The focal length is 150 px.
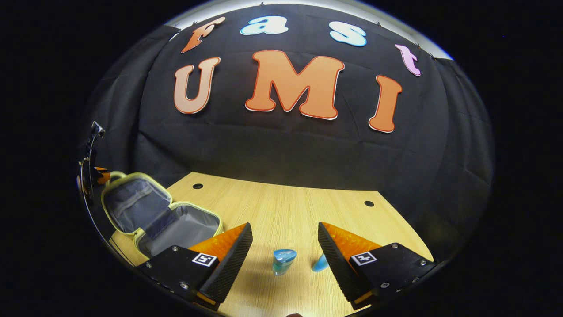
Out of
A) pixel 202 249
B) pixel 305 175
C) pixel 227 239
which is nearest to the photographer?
pixel 202 249

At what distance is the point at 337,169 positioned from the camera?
2.004 ft

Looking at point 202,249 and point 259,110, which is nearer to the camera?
point 202,249

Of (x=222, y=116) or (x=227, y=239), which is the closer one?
(x=227, y=239)

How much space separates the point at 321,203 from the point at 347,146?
295 millimetres

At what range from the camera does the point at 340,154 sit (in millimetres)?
575

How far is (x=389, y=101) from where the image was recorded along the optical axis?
435mm

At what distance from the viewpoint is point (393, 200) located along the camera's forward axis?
675mm

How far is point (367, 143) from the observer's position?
53.6 centimetres

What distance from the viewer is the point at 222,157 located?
617mm

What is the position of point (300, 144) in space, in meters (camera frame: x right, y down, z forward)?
(0.076, -0.063, 0.566)

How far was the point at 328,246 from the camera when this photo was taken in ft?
0.319

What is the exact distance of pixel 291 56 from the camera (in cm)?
40.7

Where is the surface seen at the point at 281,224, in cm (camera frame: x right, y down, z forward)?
(-0.1, 25.2, 42.9)

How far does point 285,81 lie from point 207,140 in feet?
1.433

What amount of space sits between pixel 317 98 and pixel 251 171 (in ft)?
1.494

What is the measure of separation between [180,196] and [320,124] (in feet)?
2.219
